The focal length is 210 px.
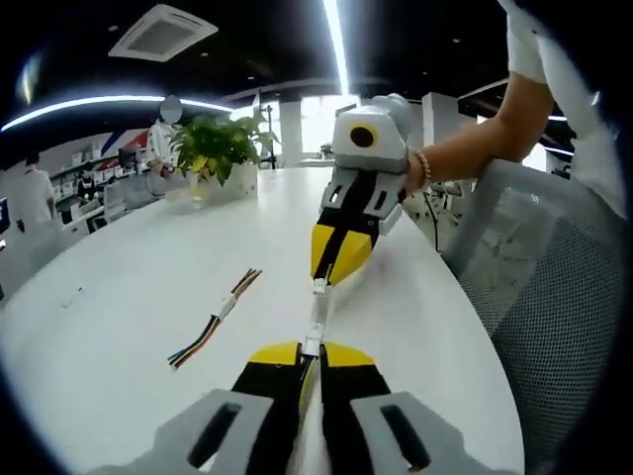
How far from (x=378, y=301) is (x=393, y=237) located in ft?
0.58

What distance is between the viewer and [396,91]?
3618mm

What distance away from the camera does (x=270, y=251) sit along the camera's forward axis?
0.30 meters

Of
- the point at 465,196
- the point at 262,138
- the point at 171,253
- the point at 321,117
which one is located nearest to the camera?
the point at 171,253

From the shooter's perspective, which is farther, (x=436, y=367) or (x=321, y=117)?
(x=321, y=117)

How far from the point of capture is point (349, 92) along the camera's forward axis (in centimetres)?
397.2

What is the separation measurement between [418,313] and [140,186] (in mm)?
2926

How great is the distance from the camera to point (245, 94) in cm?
395.9

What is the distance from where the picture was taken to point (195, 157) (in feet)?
1.74

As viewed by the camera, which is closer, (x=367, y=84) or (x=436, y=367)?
(x=436, y=367)

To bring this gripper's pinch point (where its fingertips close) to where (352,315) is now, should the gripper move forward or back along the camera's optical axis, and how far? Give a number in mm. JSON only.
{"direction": "forward", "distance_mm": 60}

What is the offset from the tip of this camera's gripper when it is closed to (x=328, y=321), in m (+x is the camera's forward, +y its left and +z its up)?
(0.055, -0.016, -0.017)

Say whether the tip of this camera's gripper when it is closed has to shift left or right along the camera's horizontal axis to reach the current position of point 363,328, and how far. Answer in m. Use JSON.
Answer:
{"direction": "right", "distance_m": 0.045}

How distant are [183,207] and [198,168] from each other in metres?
0.21

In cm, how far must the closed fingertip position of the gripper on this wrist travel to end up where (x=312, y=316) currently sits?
6.3

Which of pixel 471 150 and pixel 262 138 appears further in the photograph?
pixel 262 138

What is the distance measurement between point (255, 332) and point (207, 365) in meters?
0.05

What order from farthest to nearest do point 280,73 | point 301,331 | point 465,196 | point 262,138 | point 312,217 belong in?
point 280,73, point 465,196, point 262,138, point 312,217, point 301,331

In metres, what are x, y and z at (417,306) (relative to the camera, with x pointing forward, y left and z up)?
(0.186, -0.104, -0.061)

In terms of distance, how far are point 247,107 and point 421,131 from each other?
4.41 metres

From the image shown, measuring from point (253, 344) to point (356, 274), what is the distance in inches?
5.63

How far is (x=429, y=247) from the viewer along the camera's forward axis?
30.2cm

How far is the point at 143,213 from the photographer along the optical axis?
68.2cm

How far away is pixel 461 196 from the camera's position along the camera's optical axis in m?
2.31

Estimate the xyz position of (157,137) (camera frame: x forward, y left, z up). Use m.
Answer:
(0.995, 1.083, 0.751)

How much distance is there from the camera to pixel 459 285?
8.24 inches

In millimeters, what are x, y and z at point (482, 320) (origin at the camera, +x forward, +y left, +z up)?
(162, -183, -81)
